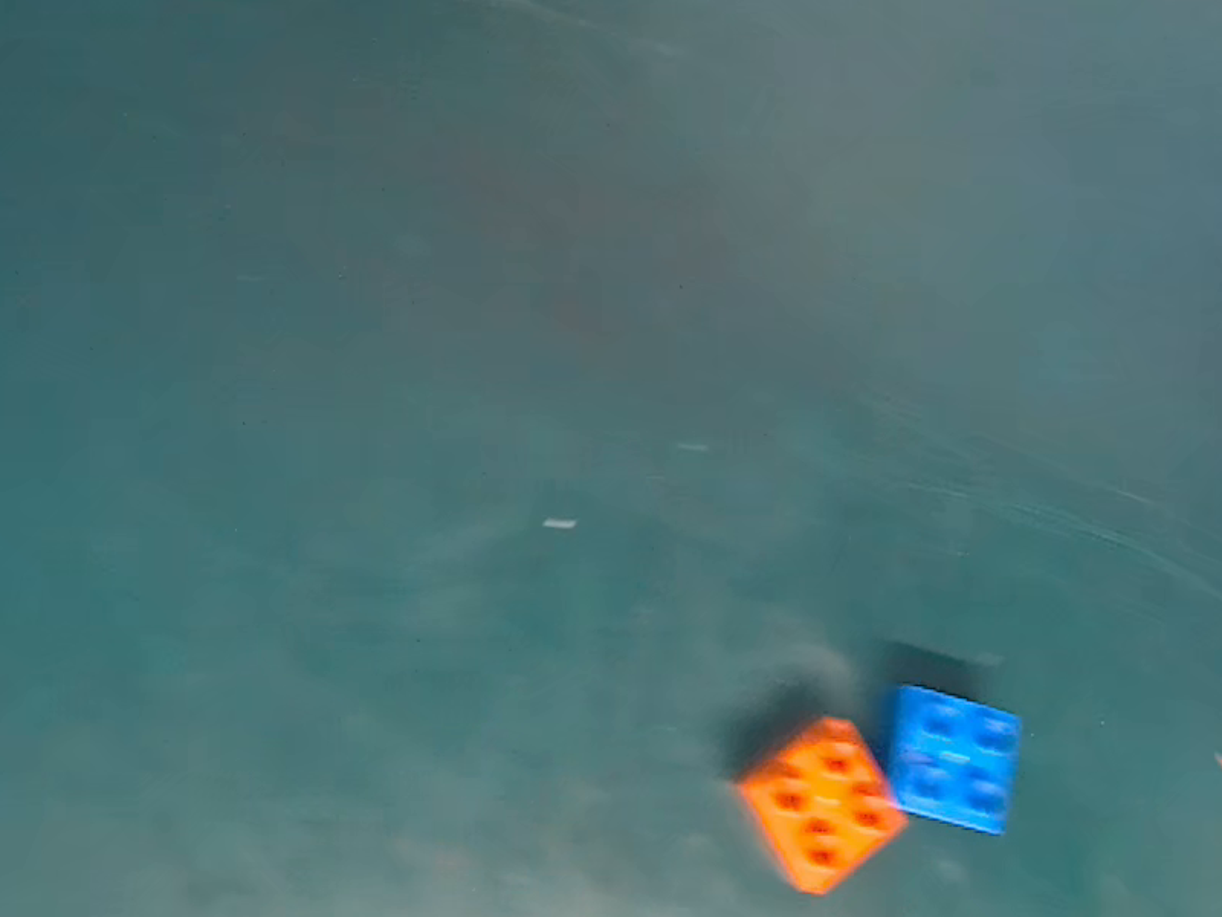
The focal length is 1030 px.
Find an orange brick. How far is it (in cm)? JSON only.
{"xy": [822, 804], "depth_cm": 27.4}
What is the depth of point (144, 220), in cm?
27.5
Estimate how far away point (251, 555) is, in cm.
26.6
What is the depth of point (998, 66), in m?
0.34
